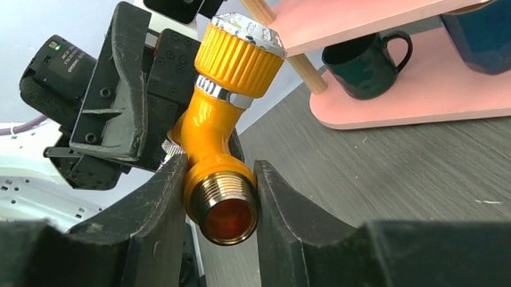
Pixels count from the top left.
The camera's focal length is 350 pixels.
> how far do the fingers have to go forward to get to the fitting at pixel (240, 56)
1.3in forward.
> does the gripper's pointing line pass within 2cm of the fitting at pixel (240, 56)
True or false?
False
